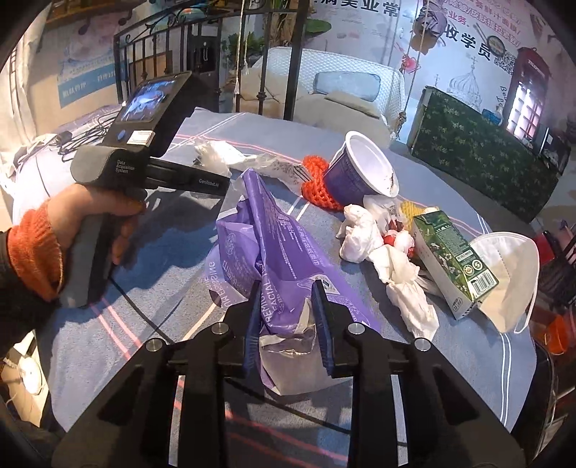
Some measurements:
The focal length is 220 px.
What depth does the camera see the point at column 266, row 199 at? roughly 0.143 meters
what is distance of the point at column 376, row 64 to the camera roughly 1.262 meters
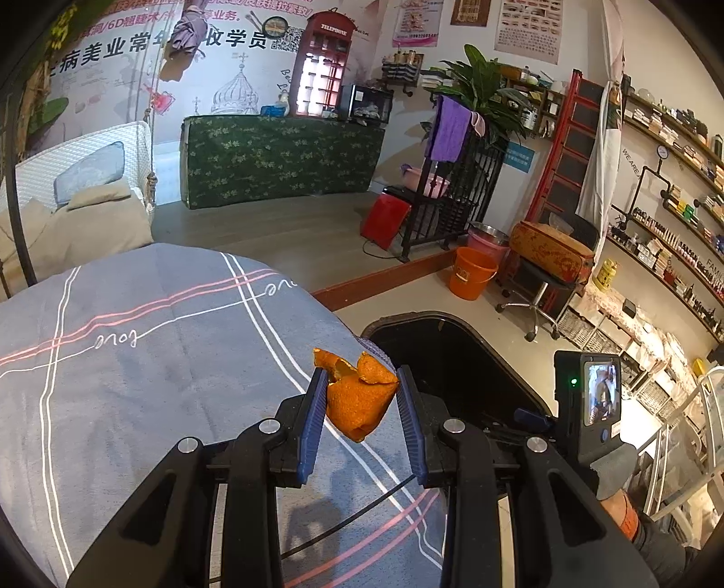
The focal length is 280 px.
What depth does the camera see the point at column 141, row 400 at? roughly 0.193 meters
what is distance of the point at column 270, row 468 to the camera roughly 0.061 meters
